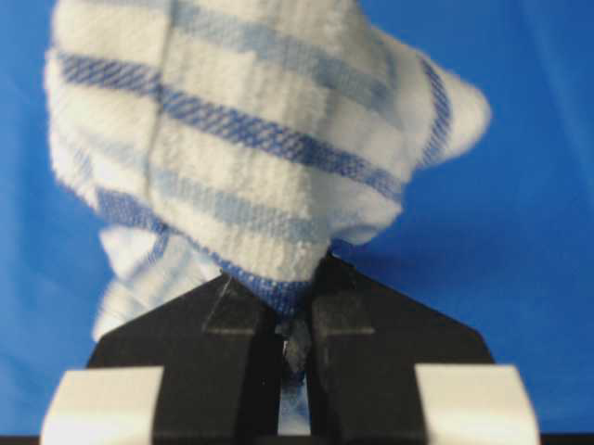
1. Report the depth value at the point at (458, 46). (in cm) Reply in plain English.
The depth is 32.6 centimeters.
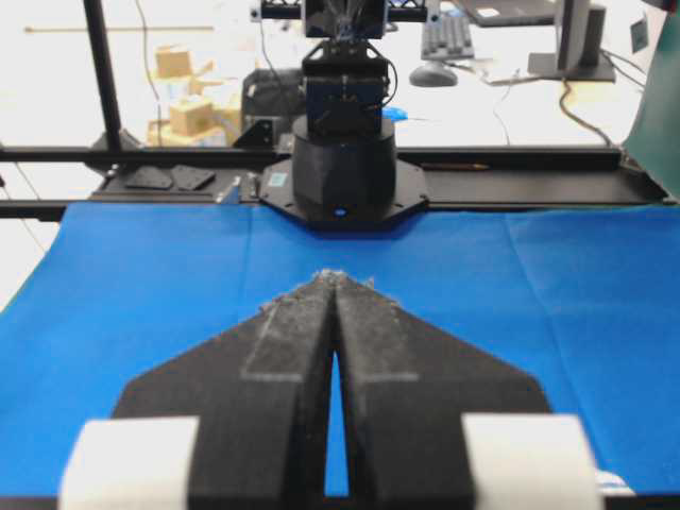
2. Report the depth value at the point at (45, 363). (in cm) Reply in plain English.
The depth is 58.8 centimeters.
